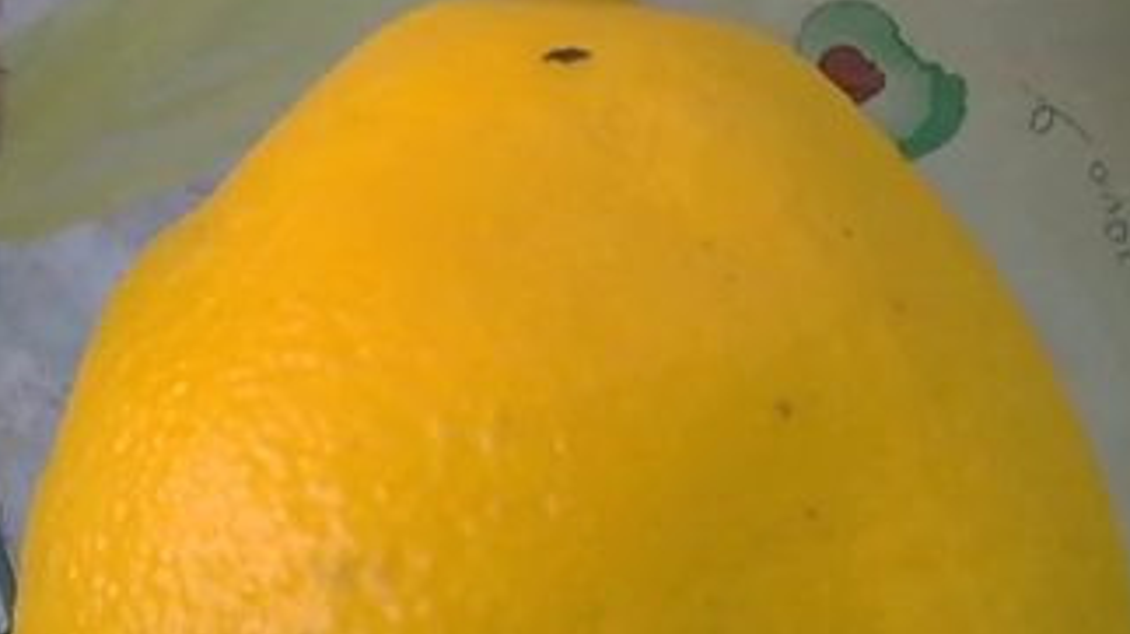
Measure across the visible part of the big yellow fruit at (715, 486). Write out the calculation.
Real span: about 6.0 cm
Endpoints: (40, 486), (1100, 486)
Span in pixels = 1100 - 40 = 1060 px
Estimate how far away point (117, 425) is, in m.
0.076
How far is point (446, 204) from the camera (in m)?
0.074
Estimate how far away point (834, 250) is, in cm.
7.4
